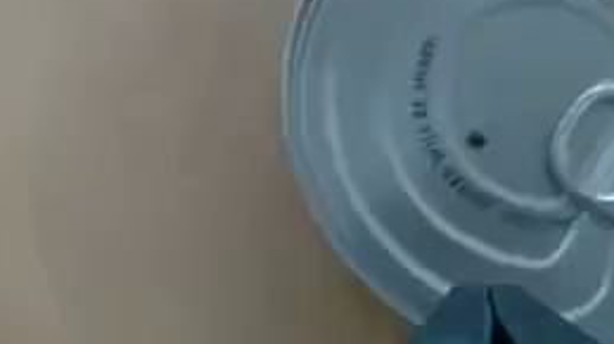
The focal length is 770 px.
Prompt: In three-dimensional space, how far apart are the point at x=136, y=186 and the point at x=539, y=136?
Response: I'd say 7.5 cm.

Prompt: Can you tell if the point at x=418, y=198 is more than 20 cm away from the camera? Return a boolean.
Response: false

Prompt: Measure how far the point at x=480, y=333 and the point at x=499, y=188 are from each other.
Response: Around 4.2 cm, point to point.

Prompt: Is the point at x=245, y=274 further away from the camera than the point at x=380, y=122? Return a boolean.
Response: true

